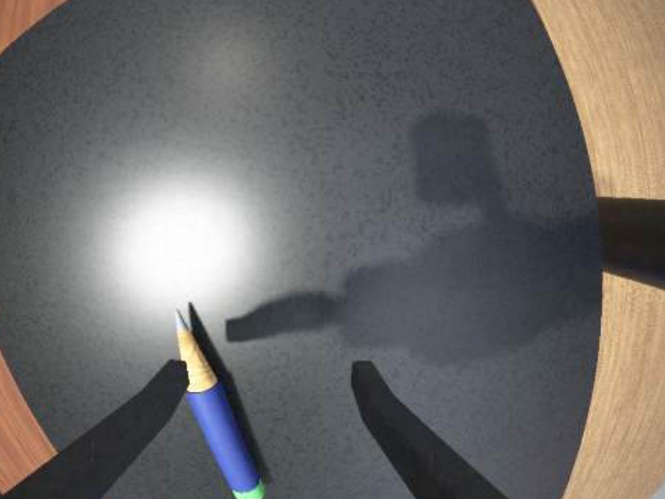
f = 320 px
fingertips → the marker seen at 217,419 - 53 mm.
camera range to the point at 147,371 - 157 mm.
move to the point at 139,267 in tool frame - Left 68 mm, up 35 mm, forward 39 mm.
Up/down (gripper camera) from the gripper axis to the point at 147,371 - Down.
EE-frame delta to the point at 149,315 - Left 65 mm, up 9 mm, forward 39 mm.
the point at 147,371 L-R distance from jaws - Left 72 mm.
